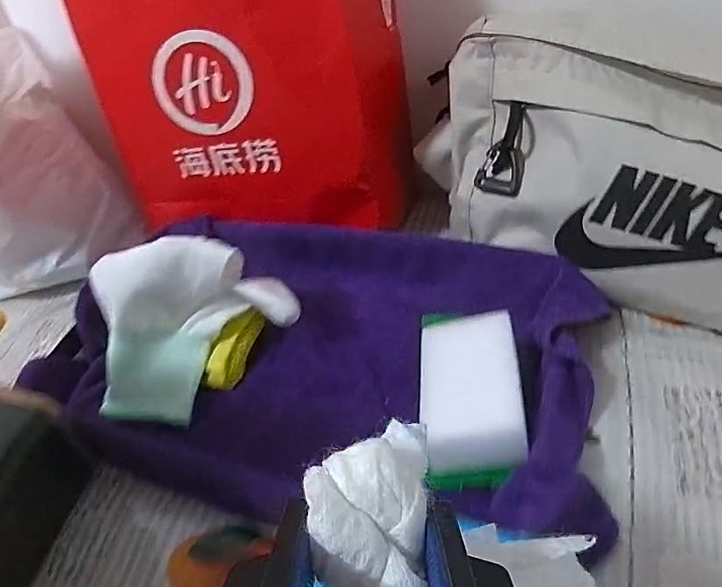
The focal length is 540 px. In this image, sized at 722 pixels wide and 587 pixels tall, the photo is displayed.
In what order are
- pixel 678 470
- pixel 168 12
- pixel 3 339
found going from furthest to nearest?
pixel 3 339 > pixel 168 12 > pixel 678 470

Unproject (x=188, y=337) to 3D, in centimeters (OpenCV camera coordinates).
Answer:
(-10.8, 2.5, 32.8)

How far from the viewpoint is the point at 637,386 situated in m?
0.291

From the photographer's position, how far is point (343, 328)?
14.11 inches

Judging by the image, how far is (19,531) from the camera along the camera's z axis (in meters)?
0.235

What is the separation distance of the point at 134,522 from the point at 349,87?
30.1 centimetres

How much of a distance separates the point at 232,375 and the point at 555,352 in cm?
19.2

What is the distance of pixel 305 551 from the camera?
9.9 cm

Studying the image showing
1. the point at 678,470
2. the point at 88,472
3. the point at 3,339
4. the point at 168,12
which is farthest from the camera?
the point at 3,339

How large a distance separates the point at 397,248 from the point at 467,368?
135 millimetres

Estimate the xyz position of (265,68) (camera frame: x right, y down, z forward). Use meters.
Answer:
(-0.065, -0.156, 0.346)

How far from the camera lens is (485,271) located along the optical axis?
0.354m

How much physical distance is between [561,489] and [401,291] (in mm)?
195

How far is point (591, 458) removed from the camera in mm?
258

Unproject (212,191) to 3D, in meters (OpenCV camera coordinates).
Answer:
(-0.121, -0.086, 0.429)

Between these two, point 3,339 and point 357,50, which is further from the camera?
point 3,339

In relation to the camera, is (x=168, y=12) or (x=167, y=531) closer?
(x=167, y=531)

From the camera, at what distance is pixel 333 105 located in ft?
1.160

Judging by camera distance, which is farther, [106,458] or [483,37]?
[483,37]

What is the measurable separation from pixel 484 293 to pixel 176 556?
0.248m

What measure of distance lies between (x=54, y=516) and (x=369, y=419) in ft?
0.650

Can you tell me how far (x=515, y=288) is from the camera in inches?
13.54

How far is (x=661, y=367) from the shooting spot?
299 millimetres
